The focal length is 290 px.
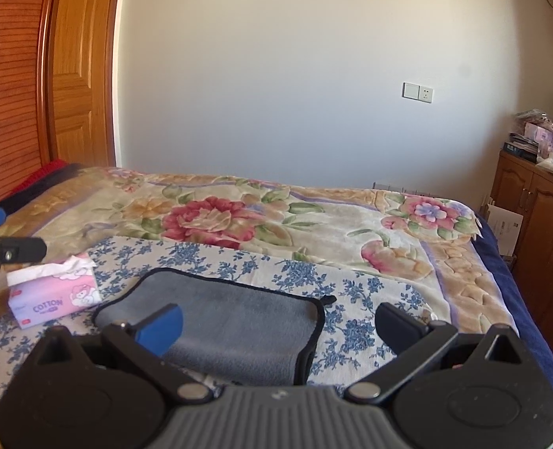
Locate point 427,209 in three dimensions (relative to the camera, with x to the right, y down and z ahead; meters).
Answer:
(0.472, -0.051, 0.828)

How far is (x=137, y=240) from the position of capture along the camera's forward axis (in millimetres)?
592

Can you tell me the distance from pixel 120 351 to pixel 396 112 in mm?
1667

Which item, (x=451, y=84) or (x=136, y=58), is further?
(x=136, y=58)

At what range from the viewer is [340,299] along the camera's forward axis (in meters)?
0.458

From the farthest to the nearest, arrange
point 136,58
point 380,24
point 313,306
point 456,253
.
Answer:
point 136,58 > point 380,24 > point 456,253 > point 313,306

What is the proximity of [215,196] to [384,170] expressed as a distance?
109.1 cm

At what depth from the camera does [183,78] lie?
5.223 ft

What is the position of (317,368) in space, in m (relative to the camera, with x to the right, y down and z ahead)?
(0.050, 0.176, 0.326)

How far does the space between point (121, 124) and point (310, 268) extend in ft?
6.306

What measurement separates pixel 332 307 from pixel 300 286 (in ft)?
0.236

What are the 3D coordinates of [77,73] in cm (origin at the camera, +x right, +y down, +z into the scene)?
(-122.8, -94.7, 130.8)

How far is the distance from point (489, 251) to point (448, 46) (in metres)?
1.250

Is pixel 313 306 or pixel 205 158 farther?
pixel 205 158

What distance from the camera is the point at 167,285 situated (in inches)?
17.53

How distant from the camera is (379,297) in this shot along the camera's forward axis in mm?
456

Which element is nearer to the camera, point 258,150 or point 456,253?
point 456,253

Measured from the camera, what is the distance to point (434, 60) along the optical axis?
124.8 cm

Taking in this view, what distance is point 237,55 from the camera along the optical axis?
147.9 cm

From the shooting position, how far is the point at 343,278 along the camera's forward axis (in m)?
0.505

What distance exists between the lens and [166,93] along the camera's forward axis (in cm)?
165.4

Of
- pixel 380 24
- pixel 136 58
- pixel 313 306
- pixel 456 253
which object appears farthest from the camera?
pixel 136 58

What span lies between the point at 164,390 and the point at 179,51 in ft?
6.331
